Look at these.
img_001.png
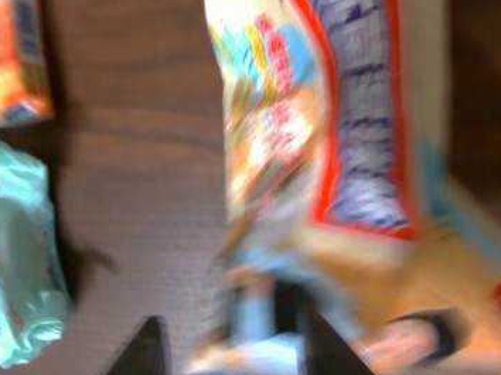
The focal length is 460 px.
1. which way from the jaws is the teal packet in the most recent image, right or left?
left
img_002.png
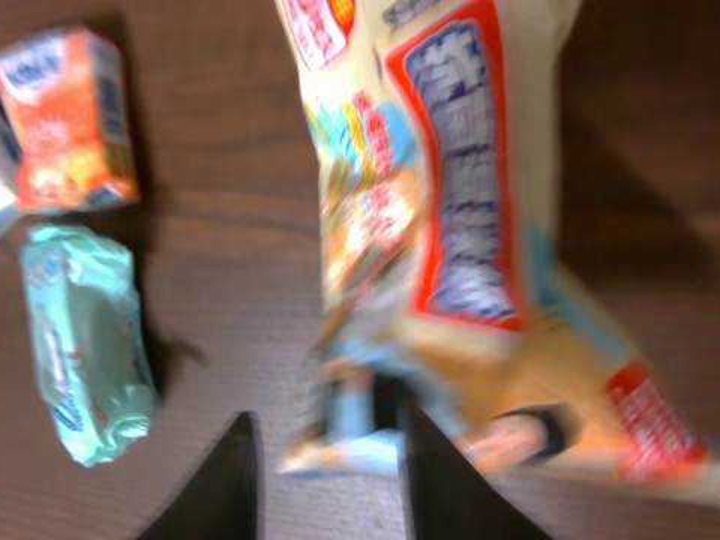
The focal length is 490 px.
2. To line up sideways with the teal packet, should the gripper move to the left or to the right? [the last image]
left
